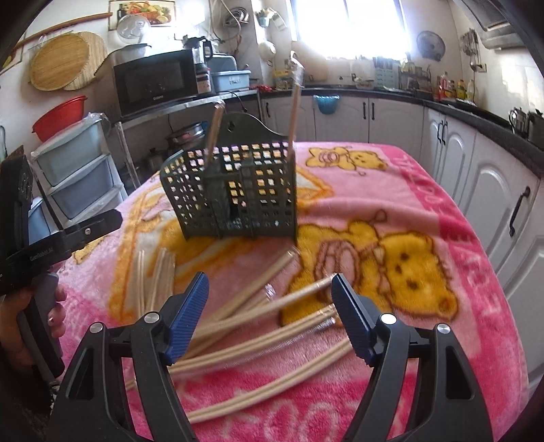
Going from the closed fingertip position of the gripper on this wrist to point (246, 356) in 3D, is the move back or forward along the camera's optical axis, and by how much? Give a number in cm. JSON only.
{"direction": "forward", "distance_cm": 2.7}

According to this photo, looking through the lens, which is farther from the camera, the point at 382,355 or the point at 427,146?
the point at 427,146

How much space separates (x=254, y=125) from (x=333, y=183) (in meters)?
0.200

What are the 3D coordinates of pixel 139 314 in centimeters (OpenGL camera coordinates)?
(-15.4, -10.7, -19.3)

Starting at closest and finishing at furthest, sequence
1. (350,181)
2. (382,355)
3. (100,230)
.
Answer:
(382,355), (100,230), (350,181)

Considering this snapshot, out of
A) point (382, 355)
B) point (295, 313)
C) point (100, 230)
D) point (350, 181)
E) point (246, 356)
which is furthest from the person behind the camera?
point (350, 181)

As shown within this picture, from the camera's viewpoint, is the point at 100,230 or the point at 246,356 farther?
the point at 246,356

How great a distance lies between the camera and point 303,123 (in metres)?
1.447

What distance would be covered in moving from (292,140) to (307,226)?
0.435 ft

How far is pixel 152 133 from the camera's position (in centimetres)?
109.5

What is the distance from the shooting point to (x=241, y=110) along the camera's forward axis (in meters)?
1.606

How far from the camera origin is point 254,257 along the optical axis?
0.848 ft

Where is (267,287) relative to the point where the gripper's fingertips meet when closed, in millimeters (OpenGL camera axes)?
(-4, -32, -89)

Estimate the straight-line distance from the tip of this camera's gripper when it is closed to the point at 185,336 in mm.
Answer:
66

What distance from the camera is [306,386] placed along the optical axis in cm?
12.7

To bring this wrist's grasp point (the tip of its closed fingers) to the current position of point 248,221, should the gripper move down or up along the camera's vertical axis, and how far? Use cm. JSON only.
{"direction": "up", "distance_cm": 4.0}

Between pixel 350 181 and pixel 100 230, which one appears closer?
pixel 100 230

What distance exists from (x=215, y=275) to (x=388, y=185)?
354 mm

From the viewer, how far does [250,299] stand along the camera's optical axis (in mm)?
207

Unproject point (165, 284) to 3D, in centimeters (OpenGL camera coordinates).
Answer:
(-13.1, -7.6, -23.1)

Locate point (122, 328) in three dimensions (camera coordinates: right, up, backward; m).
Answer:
(-0.064, -0.046, -0.066)

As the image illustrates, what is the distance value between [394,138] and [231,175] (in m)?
1.446

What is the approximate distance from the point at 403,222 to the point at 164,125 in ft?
4.717

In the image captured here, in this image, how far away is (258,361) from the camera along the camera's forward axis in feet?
0.497

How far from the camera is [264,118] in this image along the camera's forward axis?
1.555 meters

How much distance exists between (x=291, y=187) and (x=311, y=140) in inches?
57.07

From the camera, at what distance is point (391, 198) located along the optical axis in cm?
32.4
